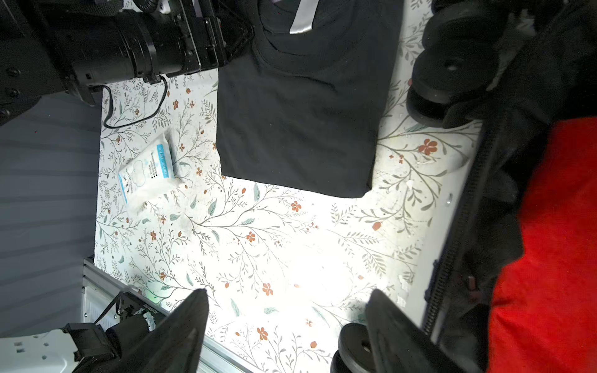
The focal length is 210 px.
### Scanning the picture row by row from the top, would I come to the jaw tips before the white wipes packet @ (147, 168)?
no

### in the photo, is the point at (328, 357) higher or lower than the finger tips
lower

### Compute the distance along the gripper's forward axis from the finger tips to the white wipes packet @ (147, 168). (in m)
0.293 metres

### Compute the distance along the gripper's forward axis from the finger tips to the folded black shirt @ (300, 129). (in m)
0.198 metres

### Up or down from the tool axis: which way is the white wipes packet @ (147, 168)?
down

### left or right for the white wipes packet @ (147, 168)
left

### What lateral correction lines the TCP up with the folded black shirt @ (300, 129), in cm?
right 1.9 centimetres

